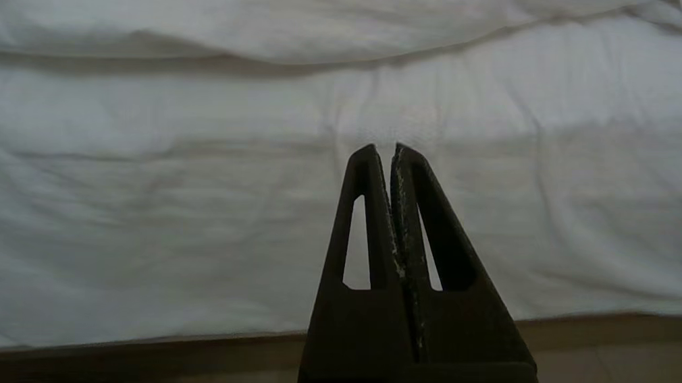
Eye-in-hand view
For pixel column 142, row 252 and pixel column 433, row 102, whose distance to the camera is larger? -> Pixel column 142, row 252
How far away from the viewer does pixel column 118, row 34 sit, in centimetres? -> 26.6 centimeters
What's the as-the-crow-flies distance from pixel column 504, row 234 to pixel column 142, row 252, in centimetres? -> 30.0 centimeters
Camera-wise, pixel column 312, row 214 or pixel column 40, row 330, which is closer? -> Pixel column 312, row 214
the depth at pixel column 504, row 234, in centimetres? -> 35.8 centimeters
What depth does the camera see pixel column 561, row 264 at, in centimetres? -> 37.9 centimeters
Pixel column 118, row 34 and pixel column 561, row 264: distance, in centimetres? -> 38.6 centimeters
